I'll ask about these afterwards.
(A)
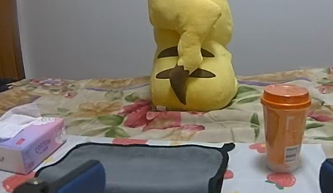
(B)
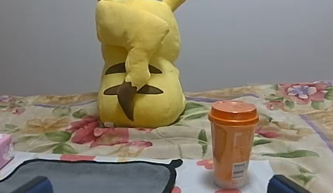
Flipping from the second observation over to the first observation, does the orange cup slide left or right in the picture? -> right
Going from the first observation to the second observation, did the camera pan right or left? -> right
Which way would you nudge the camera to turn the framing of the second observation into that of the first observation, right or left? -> left
